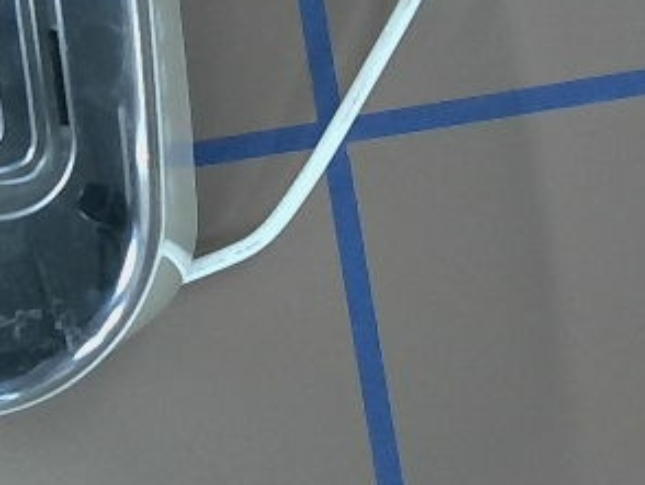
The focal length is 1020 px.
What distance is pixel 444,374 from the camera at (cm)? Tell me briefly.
Measured from the camera, pixel 444,374 is 40.4 centimeters away.
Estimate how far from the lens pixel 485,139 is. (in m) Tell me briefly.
The camera sees pixel 485,139 at a depth of 0.405 meters.
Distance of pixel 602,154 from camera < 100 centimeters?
yes
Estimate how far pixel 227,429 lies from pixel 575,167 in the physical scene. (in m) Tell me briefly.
The real-world distance between pixel 575,167 and pixel 227,429 is approximately 0.170 meters.
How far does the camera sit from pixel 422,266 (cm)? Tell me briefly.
Looking through the camera, pixel 422,266 is about 40.3 centimeters away.
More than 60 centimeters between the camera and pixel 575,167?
no
